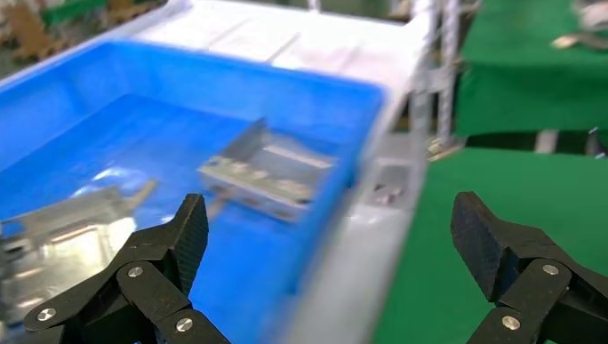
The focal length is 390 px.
Depth reading at the point at [296, 81]? Report lengths in centimeters. Reply in plain English.

Maybe 36.5 cm.

What's the 3D distance the point at [495, 83] to the point at [395, 276]? Report lengths in centimeters. Reply in plain English.

Estimated: 81.9 cm.

What's the range from the camera to the point at [395, 276]? Report lengths in centimeters. Reply in plain English.

Maybe 57.3 cm.

Can you tell how far the point at [76, 106] is from the camera? Report lengths in centimeters. Reply in plain English.

That's 43.1 cm.

Camera-to-point at [302, 186] range? Report lengths in centimeters. Reply in plain English.

Looks like 33.2 cm.

How much is the distance from the point at [470, 65] to the point at [564, 322]? Report lengths in centimeters. Reply in plain English.

roughly 116.5 cm

Is distance camera to the point at [564, 322] smaller than 21 cm? Yes or no?

yes

